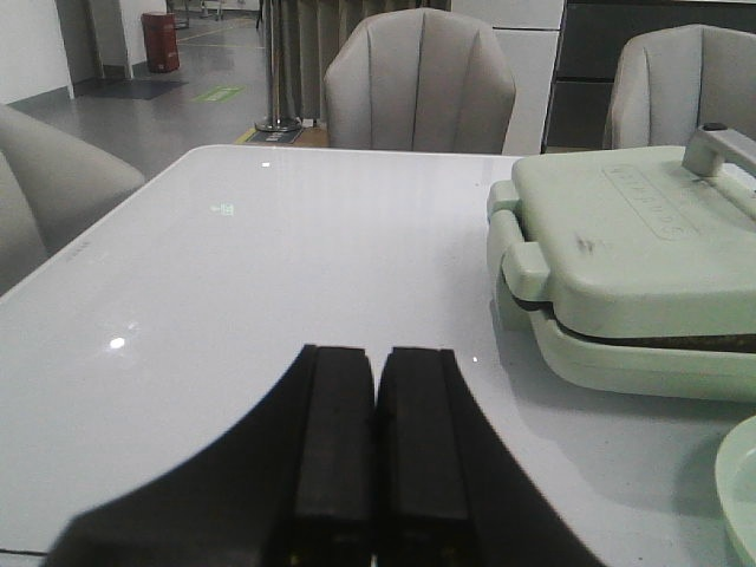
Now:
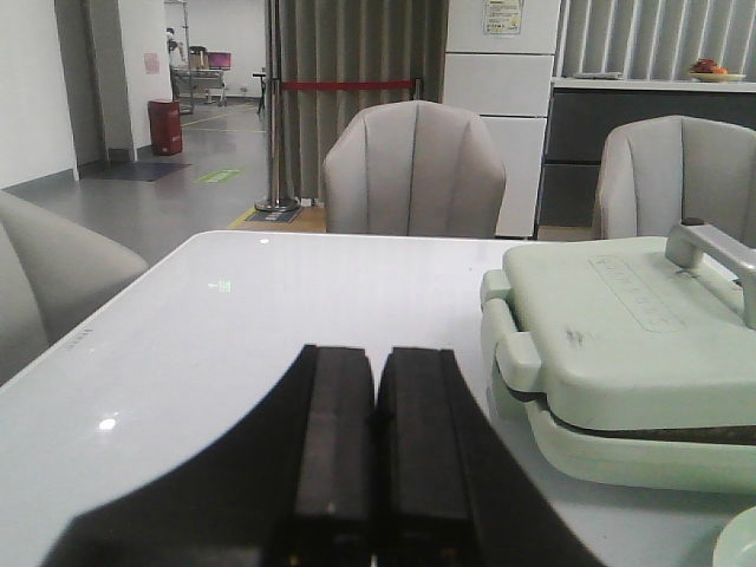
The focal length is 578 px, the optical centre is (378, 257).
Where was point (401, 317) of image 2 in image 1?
[405, 232]
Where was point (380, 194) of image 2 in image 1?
[384, 110]
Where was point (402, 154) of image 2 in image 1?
[407, 67]
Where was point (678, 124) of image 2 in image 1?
[698, 34]
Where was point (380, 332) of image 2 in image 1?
[383, 249]
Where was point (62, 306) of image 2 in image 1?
[60, 220]
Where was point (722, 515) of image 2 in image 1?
[726, 422]
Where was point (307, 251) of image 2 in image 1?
[309, 166]
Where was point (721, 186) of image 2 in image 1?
[739, 100]
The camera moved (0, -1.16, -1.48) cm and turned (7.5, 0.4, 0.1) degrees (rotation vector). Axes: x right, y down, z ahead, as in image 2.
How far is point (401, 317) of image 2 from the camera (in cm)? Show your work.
In image 1: (405, 232)
Lens distortion: small
Without the rotation = (405, 232) rotated by (-7.5, -0.4, -0.1) degrees = (401, 308)
Shift in y = 308 - 317 = -9 px, too small to triangulate
Estimated depth: about 65.0 cm
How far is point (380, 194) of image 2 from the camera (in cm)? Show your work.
In image 1: (384, 110)
Lens distortion: small
Without the rotation = (384, 110) rotated by (-7.5, -0.4, -0.1) degrees = (380, 188)
Shift in y = 188 - 194 = -6 px, too small to triangulate
Estimated depth: about 164.3 cm
